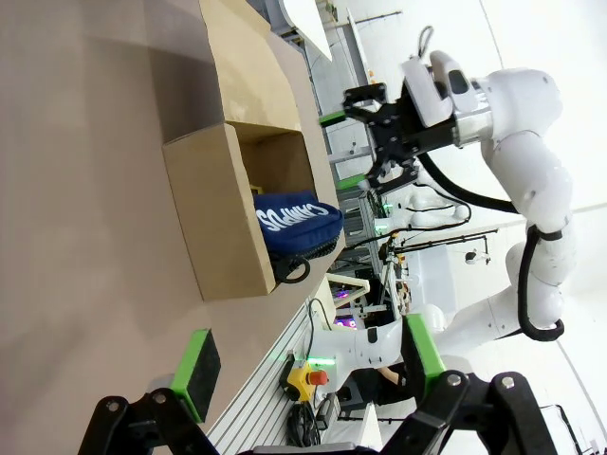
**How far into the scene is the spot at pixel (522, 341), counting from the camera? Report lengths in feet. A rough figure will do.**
About 10ft

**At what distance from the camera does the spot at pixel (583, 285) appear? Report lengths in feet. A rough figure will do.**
About 11ft

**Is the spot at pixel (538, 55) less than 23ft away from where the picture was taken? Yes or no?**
Yes

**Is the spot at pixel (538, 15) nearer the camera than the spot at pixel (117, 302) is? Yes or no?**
No

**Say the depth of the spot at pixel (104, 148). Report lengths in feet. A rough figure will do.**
About 1ft

